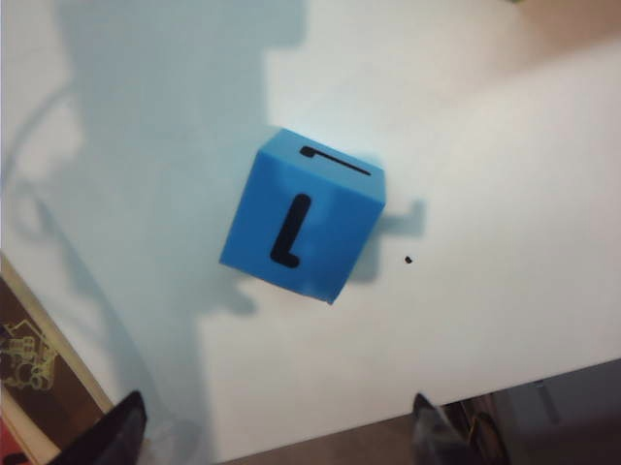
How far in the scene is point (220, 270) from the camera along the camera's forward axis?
23.7 centimetres

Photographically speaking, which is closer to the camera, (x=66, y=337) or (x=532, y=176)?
(x=532, y=176)

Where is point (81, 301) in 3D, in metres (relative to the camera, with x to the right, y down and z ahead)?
(-0.137, 0.039, 0.255)

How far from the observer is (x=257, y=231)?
0.526ft

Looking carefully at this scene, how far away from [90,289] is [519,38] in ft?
0.816

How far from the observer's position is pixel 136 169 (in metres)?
0.220

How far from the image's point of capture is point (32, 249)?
245 mm

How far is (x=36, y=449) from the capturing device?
0.840 feet

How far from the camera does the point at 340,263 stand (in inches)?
6.46

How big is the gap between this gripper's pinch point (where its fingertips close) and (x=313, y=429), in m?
0.198

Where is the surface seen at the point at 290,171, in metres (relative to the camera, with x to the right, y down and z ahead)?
(-0.010, -0.021, 0.150)

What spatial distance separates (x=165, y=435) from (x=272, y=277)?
0.187 m

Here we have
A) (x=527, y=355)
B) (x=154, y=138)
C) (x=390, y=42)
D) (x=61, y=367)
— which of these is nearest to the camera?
(x=390, y=42)

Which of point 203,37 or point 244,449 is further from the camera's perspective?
point 244,449

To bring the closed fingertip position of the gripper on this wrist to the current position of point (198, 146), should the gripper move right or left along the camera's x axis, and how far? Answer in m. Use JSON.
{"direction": "left", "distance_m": 0.049}

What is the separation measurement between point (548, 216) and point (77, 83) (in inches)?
9.02

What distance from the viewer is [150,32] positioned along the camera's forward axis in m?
0.195

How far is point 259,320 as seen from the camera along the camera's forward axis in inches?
9.70

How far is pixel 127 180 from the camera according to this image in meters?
0.223

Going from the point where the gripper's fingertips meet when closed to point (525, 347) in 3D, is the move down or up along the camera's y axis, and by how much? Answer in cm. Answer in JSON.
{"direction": "down", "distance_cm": 2.2}

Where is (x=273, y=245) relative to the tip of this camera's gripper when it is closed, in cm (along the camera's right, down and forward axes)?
(-0.8, -3.4, 6.8)

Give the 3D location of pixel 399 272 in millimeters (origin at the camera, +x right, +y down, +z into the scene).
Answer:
(41, 20, 226)

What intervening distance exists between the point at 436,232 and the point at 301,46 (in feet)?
0.349

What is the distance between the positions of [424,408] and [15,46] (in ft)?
0.767

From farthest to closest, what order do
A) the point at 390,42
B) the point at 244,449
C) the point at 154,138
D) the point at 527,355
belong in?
1. the point at 244,449
2. the point at 527,355
3. the point at 154,138
4. the point at 390,42

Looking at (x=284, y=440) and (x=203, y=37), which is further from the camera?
(x=284, y=440)
